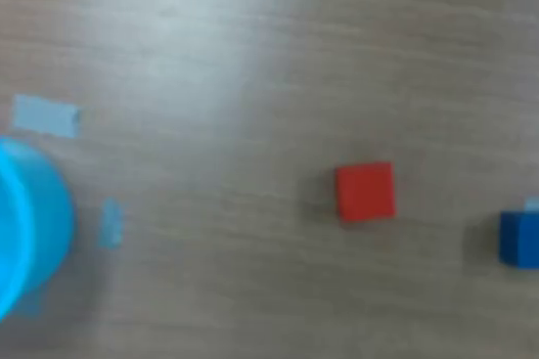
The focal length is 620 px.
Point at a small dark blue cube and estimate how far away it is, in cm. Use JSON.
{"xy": [534, 238], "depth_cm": 29.4}
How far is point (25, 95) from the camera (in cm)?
31.8
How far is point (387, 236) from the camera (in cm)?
32.2
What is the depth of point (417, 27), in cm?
31.0
